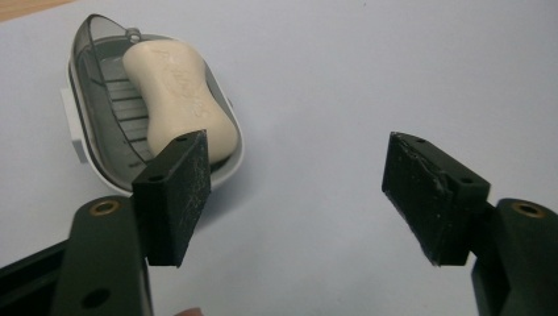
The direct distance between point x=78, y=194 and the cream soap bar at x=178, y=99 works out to 98mm.
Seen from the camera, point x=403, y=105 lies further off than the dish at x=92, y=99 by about 69mm.
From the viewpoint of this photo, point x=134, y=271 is 54mm away.
